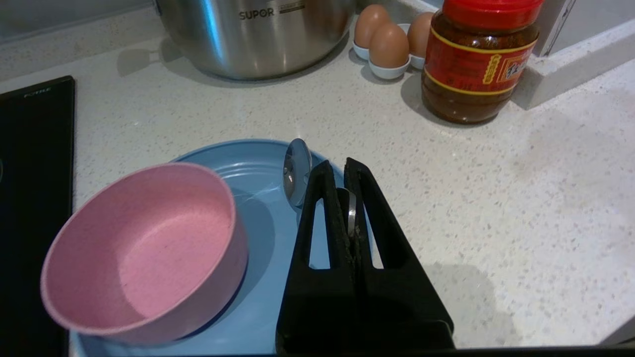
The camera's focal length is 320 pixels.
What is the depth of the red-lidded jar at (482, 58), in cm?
26.6
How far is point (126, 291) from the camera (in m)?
0.22
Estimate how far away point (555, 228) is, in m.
0.25
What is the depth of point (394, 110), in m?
0.34
